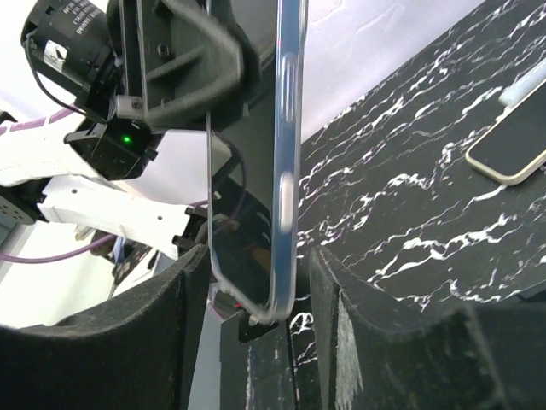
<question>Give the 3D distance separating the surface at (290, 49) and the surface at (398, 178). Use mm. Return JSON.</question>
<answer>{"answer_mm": 401}</answer>
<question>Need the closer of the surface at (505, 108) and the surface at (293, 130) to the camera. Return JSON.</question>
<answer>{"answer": "surface at (293, 130)"}</answer>
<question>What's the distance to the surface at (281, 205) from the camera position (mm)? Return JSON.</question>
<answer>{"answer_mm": 140}</answer>
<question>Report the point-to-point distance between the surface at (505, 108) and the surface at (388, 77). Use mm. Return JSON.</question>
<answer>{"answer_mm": 252}</answer>
